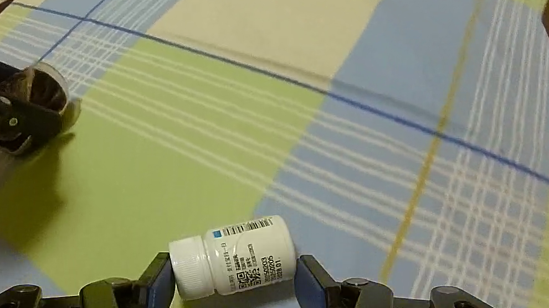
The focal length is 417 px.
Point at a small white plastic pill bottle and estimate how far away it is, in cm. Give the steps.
Location: (235, 263)
Opposite edges: (226, 226), (241, 292)
Size in the image = √((241 - 226)² + (292 - 226)²) = 68 px
Actual size ≈ 2.5 cm
Distance = focal length × actual size / size in the image = 417 × 2.5 / 68 = 15.3 cm
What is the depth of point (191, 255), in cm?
14.4
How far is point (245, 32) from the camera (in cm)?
28.0
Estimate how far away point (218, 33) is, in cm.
28.3
